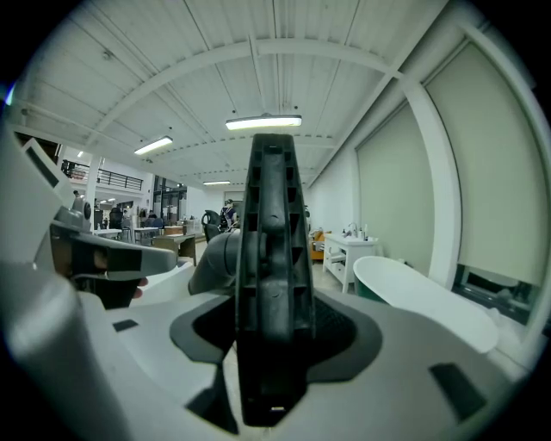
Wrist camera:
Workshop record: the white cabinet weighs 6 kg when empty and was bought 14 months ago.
Q: The spot at pixel (x=201, y=139) or the spot at pixel (x=182, y=180): which one is farther away from the camera?
A: The spot at pixel (x=182, y=180).
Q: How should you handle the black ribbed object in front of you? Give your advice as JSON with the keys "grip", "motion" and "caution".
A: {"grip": "firm and centred on the body", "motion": "slow and steady", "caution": "keep its long ends from knocking into nearby things"}
Q: What depth does the camera see the floor nozzle at pixel (x=269, y=215) at?
A: 0.10 m.
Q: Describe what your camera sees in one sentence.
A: A long black ribbed object stands upright between grey gripper parts in a bright workshop-like room, with a white cabinet and a pale tub-like object to the right and tables in the background.
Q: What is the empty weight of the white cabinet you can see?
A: The white cabinet weighs 6 kg when empty.
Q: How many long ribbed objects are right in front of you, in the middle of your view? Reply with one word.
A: One
